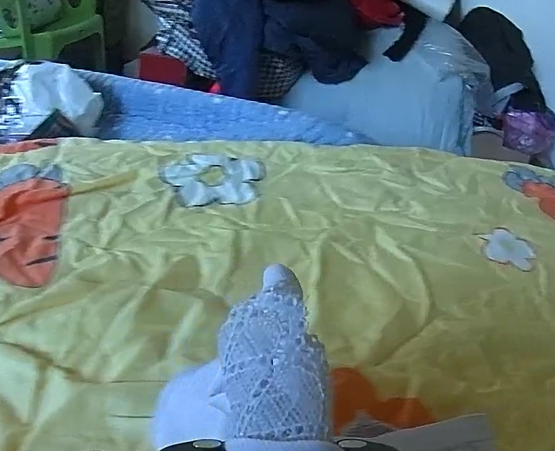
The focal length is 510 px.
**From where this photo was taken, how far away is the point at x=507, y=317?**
Roughly 368 millimeters from the viewpoint.

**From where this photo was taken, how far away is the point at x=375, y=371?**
Roughly 306 millimeters from the viewpoint.

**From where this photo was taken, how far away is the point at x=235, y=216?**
Roughly 438 millimeters from the viewpoint.

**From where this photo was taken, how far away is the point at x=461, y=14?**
Roughly 1703 millimeters from the viewpoint.

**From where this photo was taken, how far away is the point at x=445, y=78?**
Roughly 1401 millimeters from the viewpoint.

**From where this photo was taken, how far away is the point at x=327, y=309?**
Roughly 352 millimeters from the viewpoint.

